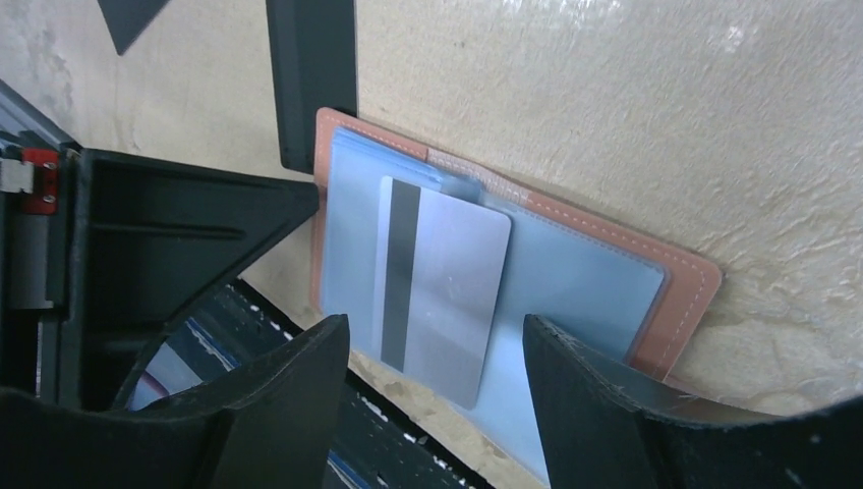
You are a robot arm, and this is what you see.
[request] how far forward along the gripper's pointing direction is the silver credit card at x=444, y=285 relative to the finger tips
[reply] ~2.4 centimetres
